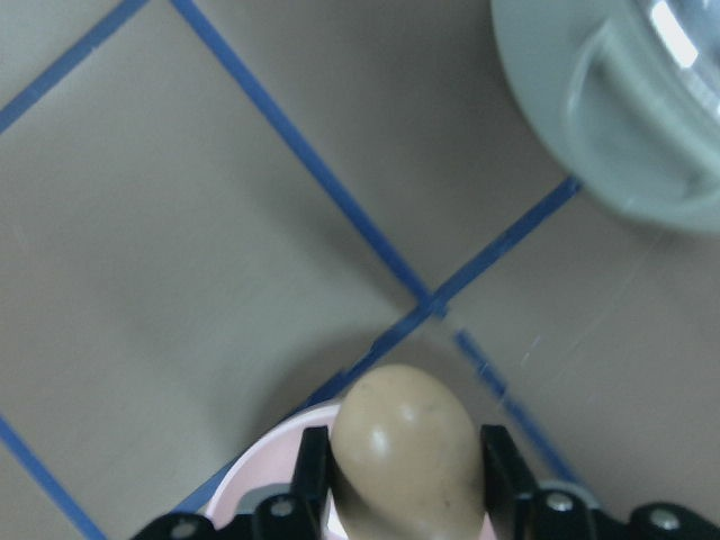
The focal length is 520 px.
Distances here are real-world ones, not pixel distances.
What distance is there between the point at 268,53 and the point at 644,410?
299 mm

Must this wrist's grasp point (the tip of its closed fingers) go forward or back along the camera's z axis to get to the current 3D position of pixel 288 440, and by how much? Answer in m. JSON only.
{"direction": "forward", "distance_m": 0.096}

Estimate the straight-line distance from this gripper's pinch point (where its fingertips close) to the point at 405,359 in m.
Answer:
0.144

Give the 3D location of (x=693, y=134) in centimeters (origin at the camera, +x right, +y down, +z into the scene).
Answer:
(11.3, -4.7, 17.7)

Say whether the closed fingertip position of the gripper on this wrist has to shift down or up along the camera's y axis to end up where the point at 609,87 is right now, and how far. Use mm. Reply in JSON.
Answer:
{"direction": "up", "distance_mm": 124}

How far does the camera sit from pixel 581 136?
178mm

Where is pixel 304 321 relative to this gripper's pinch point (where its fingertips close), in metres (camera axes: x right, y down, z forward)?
(-0.046, -0.029, 0.142)

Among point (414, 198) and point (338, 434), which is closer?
point (338, 434)

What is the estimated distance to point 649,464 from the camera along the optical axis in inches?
12.15

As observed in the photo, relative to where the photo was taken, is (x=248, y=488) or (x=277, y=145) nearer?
(x=248, y=488)

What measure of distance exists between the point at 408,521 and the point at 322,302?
180 millimetres

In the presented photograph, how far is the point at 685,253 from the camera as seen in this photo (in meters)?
0.301

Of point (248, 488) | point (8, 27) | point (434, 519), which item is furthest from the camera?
point (8, 27)

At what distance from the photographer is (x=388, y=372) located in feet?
0.498

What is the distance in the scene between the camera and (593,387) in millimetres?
306

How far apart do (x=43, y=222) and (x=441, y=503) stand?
0.275 metres

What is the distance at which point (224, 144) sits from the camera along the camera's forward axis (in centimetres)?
29.6

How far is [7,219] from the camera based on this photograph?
29.7 centimetres

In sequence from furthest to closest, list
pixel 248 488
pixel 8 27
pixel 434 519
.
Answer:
pixel 8 27 → pixel 248 488 → pixel 434 519

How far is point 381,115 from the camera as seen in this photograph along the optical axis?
295 millimetres

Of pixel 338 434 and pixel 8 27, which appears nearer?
pixel 338 434

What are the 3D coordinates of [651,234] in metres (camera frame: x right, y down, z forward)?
(0.167, -0.022, 0.300)

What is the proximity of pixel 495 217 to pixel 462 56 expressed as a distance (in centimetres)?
9.2

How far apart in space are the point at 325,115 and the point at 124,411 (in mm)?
207

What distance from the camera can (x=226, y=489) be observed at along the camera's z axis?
23.8 centimetres

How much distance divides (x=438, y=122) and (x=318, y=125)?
0.222 feet

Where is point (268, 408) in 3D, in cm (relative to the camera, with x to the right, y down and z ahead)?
(-5.5, 8.0, 30.5)
